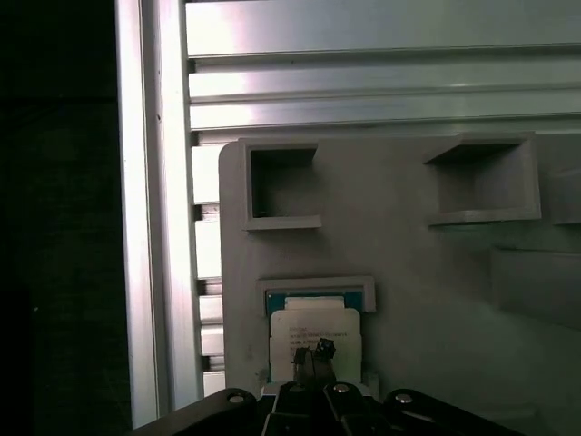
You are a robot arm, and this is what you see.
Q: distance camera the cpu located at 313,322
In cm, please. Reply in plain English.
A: Approximately 17.0 cm.
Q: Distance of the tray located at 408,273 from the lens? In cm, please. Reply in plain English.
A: It's roughly 18.7 cm from the lens.
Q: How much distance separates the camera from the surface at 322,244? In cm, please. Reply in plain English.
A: 18.7 cm.
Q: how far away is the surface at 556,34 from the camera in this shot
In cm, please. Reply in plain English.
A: About 20.1 cm.
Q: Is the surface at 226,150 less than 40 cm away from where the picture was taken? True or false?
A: true
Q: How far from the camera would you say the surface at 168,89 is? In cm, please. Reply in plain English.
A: Somewhere near 19.4 cm.
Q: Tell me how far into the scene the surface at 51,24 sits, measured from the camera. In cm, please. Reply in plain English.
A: 101.3 cm from the camera.
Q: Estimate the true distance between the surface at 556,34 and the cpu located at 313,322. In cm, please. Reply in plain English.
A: About 20.9 cm, straight-line.
